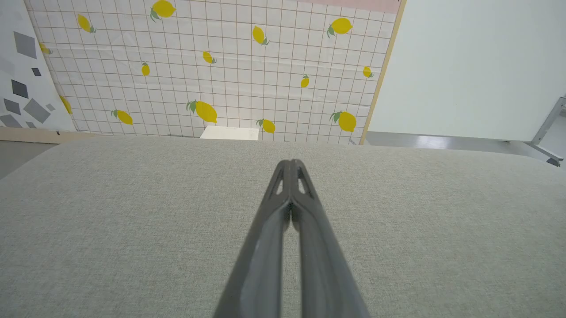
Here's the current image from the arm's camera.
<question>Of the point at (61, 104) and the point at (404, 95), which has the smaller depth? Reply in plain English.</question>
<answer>Of the point at (61, 104) and the point at (404, 95), the shallower in depth is the point at (61, 104).</answer>
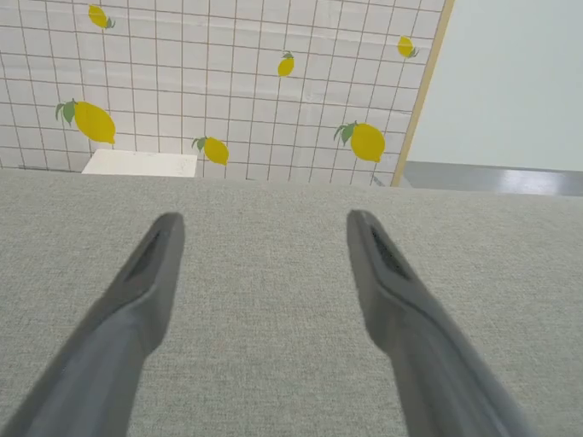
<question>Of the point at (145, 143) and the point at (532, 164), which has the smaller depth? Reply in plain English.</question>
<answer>Of the point at (145, 143) and the point at (532, 164), the shallower in depth is the point at (145, 143).</answer>
